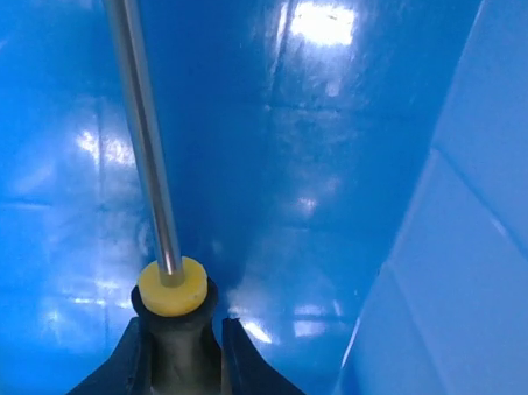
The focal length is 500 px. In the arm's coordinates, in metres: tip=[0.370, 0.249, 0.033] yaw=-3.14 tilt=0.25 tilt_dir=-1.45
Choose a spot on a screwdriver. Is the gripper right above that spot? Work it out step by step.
Screwdriver: pixel (171, 291)
Spot straight below the gripper: (191, 326)
Gap right in the picture ~ -0.004 m
Gap up in the picture ~ 0.023 m
Picture right, in the arm's axes = (cos(yaw), sin(yaw)) = (cos(-3.14), sin(-3.14)) = (-1.000, -0.002)
Picture up, in the arm's axes = (-sin(yaw), cos(yaw)) = (0.002, -1.000)
Move = gap right * picture right + gap up * picture up = -0.004 * (-1.000, -0.002) + 0.023 * (0.002, -1.000) = (0.004, -0.023) m
Target = tip + move = (0.370, 0.249) + (0.004, -0.023) = (0.374, 0.226) m
Length of the move = sqrt(0.004**2 + (-0.023)**2) = 0.023 m
Lined up (within 0.02 m)? 0.023 >= 0.02, so no
